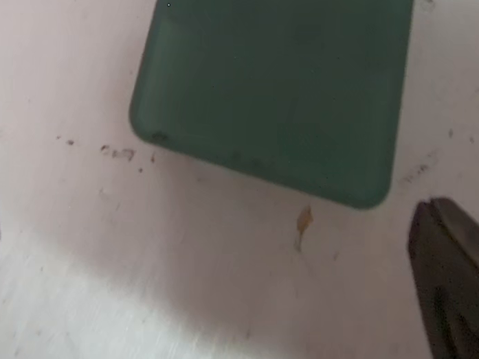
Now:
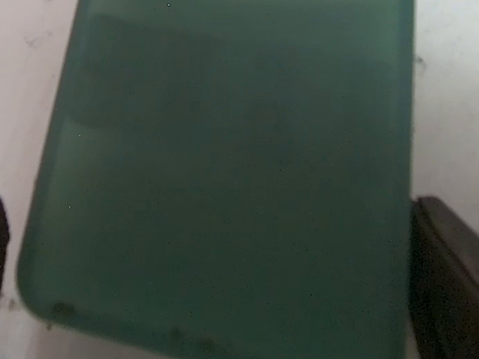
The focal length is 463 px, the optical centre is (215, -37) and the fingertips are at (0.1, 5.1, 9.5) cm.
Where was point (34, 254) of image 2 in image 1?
[140, 101]
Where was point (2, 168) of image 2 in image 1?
[109, 60]
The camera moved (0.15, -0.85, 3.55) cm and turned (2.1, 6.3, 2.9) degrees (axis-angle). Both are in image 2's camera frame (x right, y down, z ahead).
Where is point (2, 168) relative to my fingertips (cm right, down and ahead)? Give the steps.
In image 1: (109, 60)
Lens distortion: small
With the camera's turn undone = (109, 60) rotated by (-2.1, -6.3, -2.9) degrees = (58, 88)
Parallax in y = 88 − 168 = -80 px
Pixels from centre = 88 − (-37) = 125 px
Depth = (focal length × move down − pixels from centre × move ahead) / parallax = (463 × (-0.85) − 125 × 3.55) / (-80) = (-393.55 − 443.75) / (-80) = -837.3 / (-80) = 10.5 cm
Right of the camera ≈ -4.8 cm
Down from the camera ≈ 4.3 cm
From the fingertips = (right, down, depth) − fingertips = (-4.8, 4.3, 10.5) − (0.1, 5.1, 9.5) = (-4.9, -0.8, 1.0) cm
Would closing now pinch that exact spot? maybe
